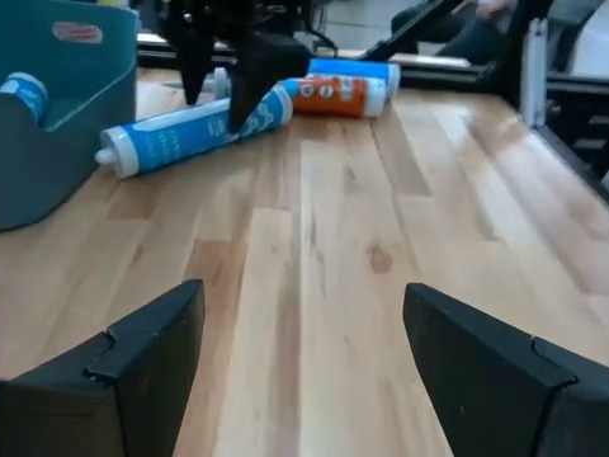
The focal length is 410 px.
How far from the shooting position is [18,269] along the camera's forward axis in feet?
0.954

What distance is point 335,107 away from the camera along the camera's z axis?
0.539 metres

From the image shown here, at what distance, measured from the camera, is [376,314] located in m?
0.294

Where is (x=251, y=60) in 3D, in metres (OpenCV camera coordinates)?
(-0.044, -0.139, 0.339)

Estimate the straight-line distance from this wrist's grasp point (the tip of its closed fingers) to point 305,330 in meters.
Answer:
0.174

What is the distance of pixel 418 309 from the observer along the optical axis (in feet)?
0.330

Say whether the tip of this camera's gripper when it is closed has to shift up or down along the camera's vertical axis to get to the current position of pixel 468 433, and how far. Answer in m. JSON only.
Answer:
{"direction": "down", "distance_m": 0.019}

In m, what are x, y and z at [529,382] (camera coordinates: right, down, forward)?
(0.034, 0.024, 0.065)

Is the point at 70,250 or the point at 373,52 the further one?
the point at 373,52

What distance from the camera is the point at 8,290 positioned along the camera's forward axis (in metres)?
0.275

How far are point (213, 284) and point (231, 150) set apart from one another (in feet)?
0.669

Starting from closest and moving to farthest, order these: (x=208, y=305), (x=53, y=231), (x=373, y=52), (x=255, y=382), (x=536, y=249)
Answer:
1. (x=255, y=382)
2. (x=208, y=305)
3. (x=53, y=231)
4. (x=536, y=249)
5. (x=373, y=52)

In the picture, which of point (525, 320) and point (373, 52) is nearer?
point (525, 320)

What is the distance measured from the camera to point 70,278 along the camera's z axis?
290 millimetres

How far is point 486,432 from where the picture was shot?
7.5 cm

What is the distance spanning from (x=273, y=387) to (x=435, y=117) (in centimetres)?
46.0

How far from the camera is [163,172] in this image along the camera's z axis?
40.9 centimetres

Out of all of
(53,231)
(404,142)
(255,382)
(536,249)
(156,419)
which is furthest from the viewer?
(404,142)

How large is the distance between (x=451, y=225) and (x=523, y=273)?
0.236 feet

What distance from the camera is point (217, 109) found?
1.416 ft

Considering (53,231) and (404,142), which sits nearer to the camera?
(53,231)

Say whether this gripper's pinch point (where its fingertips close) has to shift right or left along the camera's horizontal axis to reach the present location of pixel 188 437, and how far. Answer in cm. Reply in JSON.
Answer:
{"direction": "left", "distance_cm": 6.4}

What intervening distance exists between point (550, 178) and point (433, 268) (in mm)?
229

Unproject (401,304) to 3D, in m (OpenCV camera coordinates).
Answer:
(0.070, 0.055, 0.304)

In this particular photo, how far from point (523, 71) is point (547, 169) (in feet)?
0.674

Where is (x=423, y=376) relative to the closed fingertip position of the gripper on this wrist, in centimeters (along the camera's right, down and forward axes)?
(2.5, 1.5, -1.2)

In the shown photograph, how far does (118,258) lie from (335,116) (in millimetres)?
349
